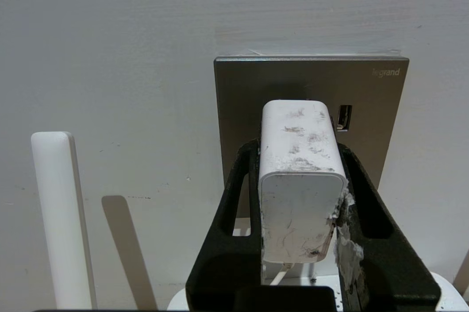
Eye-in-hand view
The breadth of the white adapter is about 2.6 centimeters.
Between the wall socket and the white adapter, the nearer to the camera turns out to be the white adapter.
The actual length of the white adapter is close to 6.2 centimeters.
